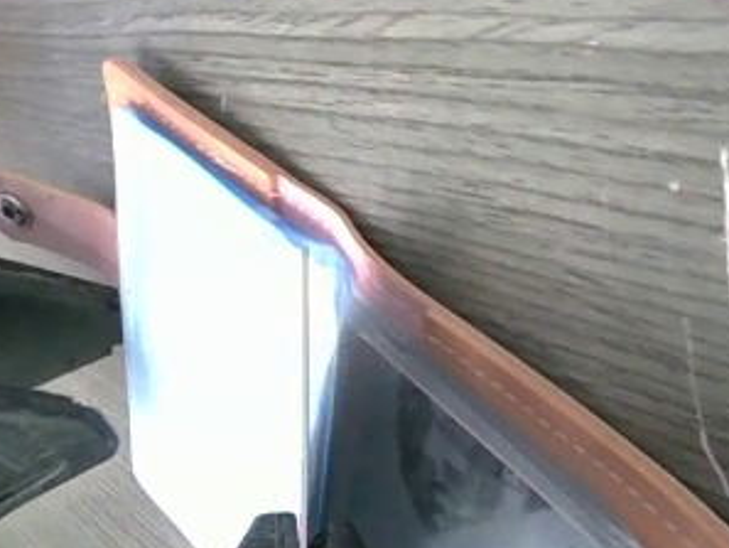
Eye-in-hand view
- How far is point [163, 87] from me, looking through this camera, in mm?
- 204 millimeters
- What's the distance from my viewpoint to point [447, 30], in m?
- 0.139 meters
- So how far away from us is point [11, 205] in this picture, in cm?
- 26.8 centimeters
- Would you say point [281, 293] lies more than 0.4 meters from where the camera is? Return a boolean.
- false
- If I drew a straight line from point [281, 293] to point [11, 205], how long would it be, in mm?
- 124 millimeters
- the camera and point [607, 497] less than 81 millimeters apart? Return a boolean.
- false
